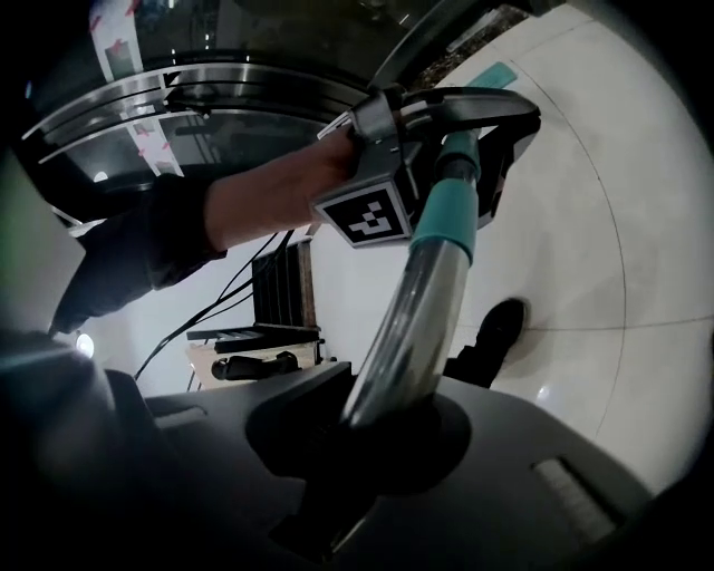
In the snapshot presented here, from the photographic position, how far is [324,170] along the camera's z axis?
0.349 feet
